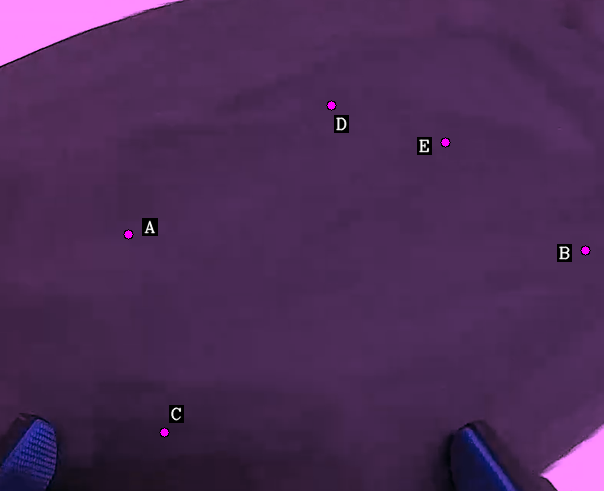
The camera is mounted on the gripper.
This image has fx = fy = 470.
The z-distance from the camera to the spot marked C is 11.5 cm.
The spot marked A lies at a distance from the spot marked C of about 7.0 cm.
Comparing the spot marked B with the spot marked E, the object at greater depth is the spot marked E.
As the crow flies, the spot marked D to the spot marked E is 4.9 cm.
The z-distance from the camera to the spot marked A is 15.3 cm.
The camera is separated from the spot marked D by 19.0 cm.
